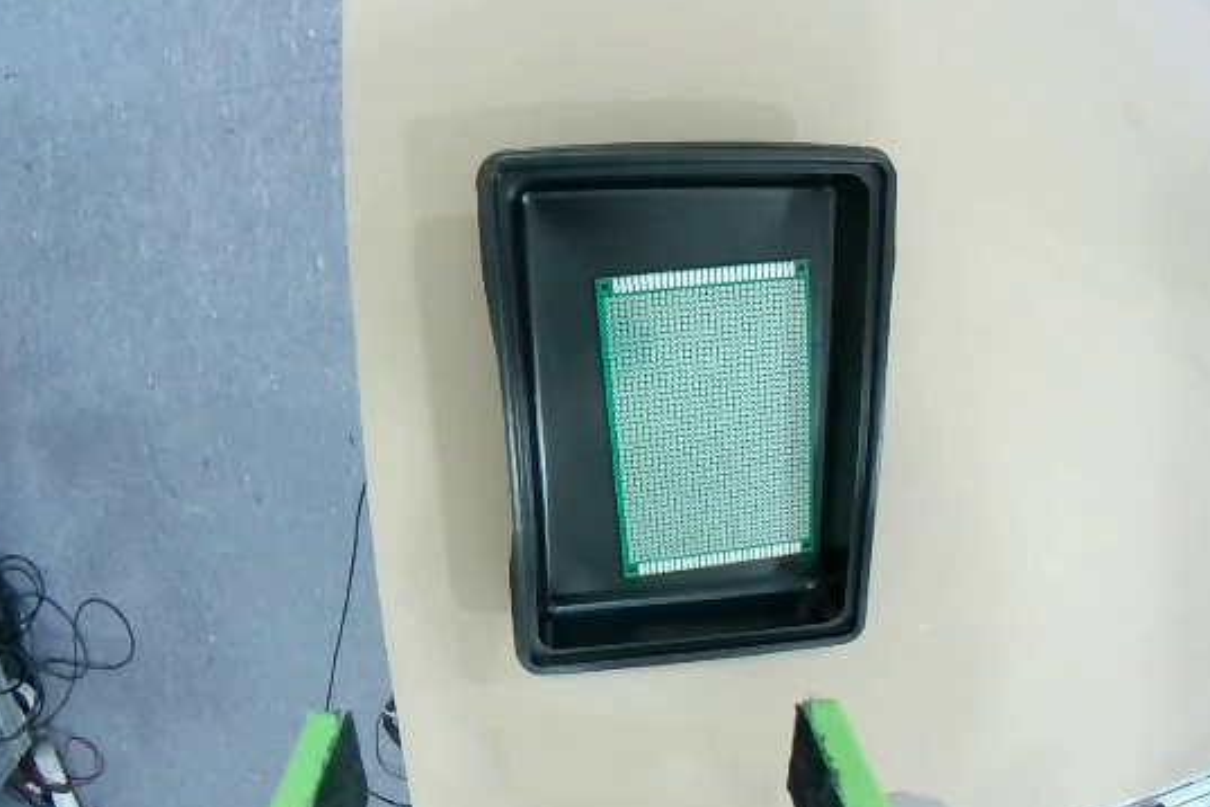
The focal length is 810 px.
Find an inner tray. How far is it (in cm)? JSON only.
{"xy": [573, 215], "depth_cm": 27.2}
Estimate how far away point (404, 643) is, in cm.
33.0
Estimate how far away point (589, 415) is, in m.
0.299
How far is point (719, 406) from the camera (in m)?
0.302
